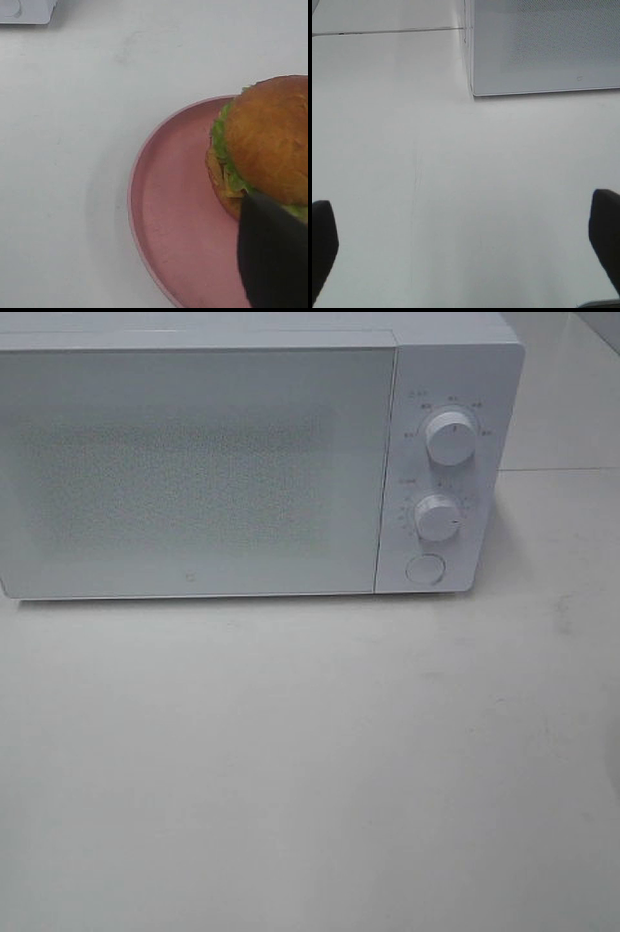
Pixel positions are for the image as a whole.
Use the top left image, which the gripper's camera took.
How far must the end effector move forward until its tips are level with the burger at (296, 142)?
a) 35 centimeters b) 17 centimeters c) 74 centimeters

b)

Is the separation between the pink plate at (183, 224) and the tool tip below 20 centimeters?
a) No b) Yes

a)

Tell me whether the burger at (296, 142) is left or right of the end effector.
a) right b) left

a)

